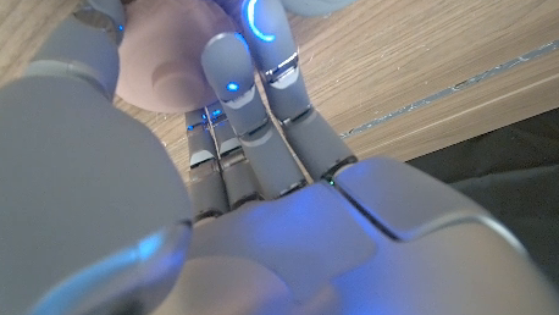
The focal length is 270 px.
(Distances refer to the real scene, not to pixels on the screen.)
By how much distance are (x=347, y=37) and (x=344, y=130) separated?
151 millimetres

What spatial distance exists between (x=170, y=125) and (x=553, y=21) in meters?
0.308

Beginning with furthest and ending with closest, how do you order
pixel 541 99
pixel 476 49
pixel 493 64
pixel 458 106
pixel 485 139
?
pixel 485 139, pixel 541 99, pixel 458 106, pixel 493 64, pixel 476 49

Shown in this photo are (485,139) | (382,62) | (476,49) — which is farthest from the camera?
(485,139)

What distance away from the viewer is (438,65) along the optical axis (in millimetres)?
250

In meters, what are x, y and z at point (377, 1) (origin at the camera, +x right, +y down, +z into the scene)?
(0.055, -0.082, 0.161)

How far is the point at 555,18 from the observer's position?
0.238 metres

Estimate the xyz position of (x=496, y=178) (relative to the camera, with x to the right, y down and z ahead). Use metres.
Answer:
(0.344, 0.029, 0.501)

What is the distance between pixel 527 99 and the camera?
40.7cm

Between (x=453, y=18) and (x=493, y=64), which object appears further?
(x=493, y=64)

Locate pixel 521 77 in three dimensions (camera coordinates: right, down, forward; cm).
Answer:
(25.3, -8.0, 32.7)

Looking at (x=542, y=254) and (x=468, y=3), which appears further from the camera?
(x=542, y=254)

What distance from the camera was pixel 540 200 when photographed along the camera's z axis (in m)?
0.475

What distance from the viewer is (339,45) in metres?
0.185

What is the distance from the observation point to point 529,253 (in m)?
0.466

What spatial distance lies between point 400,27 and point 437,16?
2.4 cm

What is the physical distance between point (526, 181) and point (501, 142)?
6.4 cm

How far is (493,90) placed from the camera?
0.341 m

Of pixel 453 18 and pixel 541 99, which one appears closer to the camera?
pixel 453 18

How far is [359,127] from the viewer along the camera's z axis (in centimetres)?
32.8

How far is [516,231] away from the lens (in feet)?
1.565

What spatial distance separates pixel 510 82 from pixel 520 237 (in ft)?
0.838
